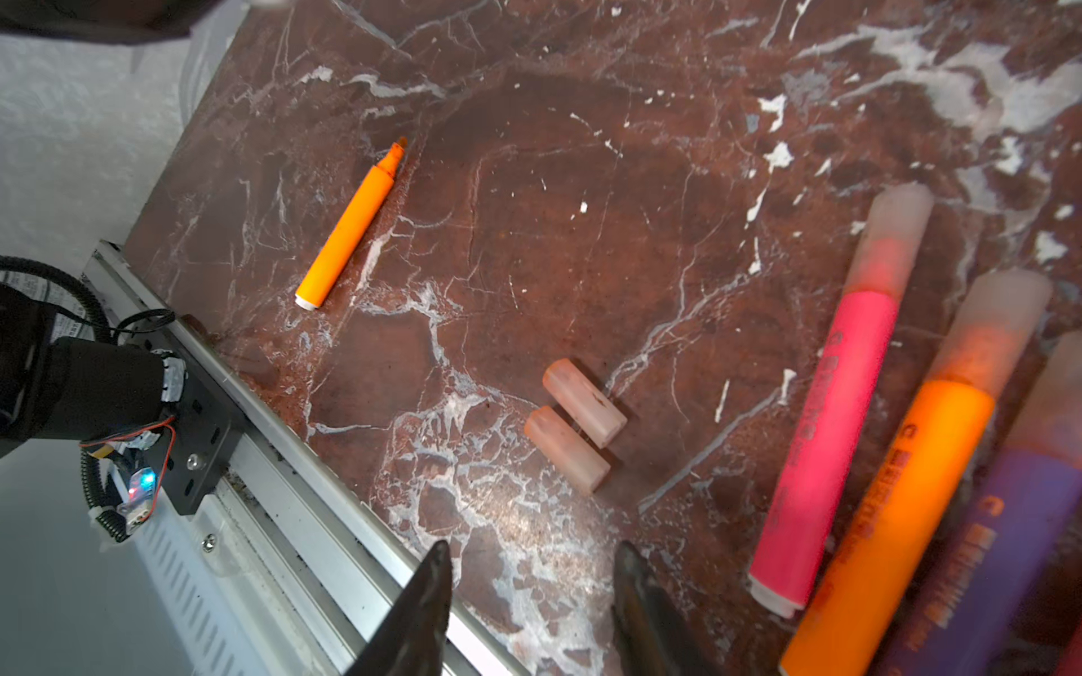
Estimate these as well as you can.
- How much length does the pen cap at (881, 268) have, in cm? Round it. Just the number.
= 4
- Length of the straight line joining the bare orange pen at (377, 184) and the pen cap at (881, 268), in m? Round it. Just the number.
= 0.26
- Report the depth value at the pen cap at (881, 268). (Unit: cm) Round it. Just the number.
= 12
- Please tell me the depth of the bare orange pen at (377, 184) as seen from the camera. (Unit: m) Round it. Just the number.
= 0.25
